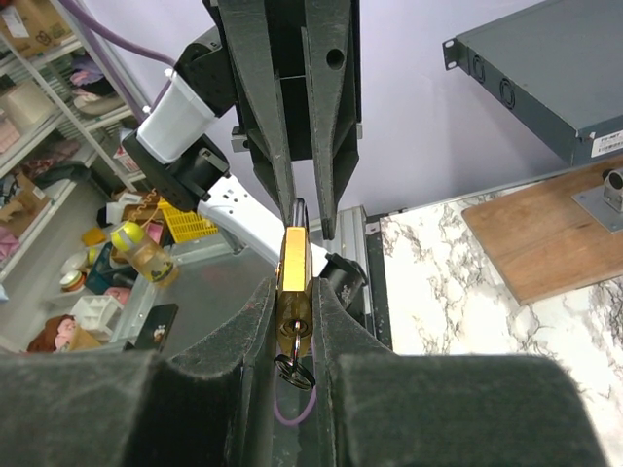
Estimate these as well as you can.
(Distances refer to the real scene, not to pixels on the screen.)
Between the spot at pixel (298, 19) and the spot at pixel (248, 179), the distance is 62 cm.
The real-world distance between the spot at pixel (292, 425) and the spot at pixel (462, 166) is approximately 57 cm.
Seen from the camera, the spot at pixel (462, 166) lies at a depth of 77 cm.
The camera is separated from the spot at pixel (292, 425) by 56 cm.
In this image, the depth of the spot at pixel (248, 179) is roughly 79 cm.
